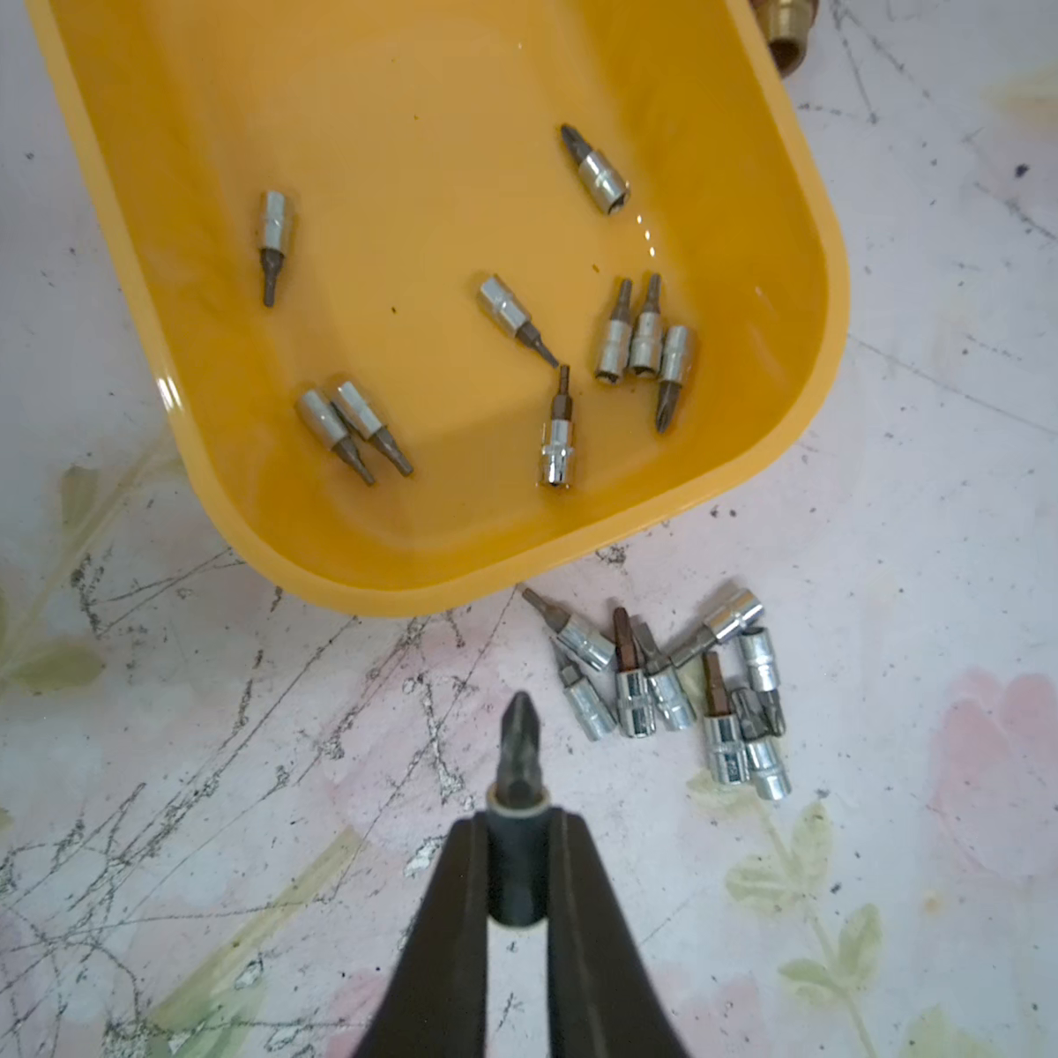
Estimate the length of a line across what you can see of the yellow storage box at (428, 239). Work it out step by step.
Physical size: about 16.3 cm
Edge pixels: (141, 339), (794, 112)
Size in pixels = sqrt((794 - 141)^2 + (339 - 112)^2) = 691 px
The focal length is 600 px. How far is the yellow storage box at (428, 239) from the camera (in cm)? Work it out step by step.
Depth = focal length * physical size / size in pixels = 600 * 16.3 / 691 = 14.2 cm
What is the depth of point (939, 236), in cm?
21.6
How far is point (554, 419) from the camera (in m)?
0.20
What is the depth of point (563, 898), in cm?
7.5
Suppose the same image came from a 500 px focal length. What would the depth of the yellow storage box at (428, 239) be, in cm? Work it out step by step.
Depth = focal length * physical size / size in pixels = 500 * 16.3 / 691 = 11.8 cm
